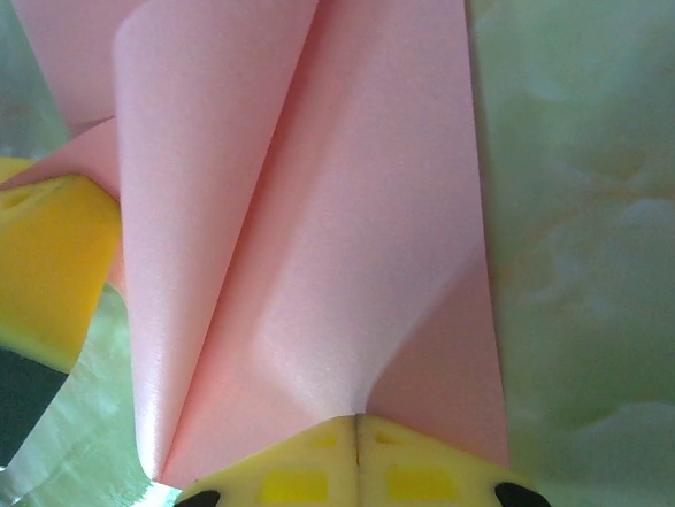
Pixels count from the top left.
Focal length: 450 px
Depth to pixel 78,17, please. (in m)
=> roughly 0.095 metres
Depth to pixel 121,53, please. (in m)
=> roughly 0.088 metres
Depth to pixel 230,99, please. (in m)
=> roughly 0.078 metres
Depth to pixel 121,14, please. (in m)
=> roughly 0.087 metres
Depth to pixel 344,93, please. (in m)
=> roughly 0.067 metres
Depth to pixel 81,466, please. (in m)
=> roughly 0.211 metres
